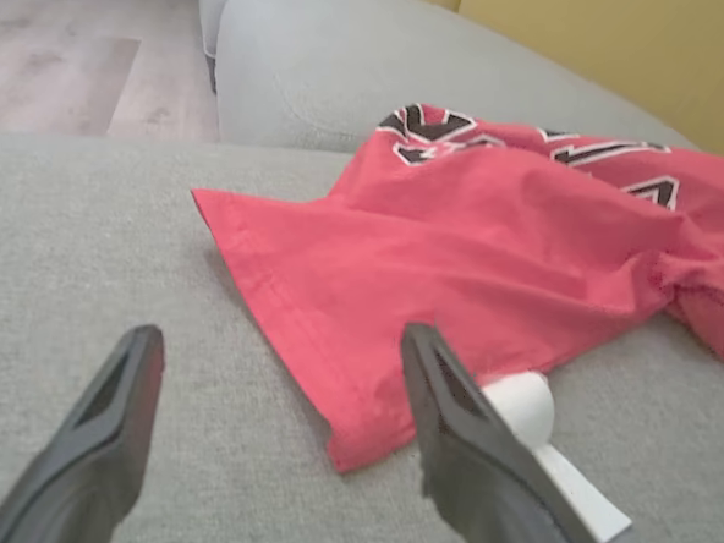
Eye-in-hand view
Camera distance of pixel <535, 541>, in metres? 0.068 metres, roughly.
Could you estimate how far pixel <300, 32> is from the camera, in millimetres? Looks like 908 millimetres.
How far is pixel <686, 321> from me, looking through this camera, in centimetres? That's 28.3 centimetres.
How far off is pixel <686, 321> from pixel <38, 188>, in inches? 12.5 inches
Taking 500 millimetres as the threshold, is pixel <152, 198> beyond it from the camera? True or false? False.
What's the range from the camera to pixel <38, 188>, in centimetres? Roughly 29.4 centimetres from the viewpoint.
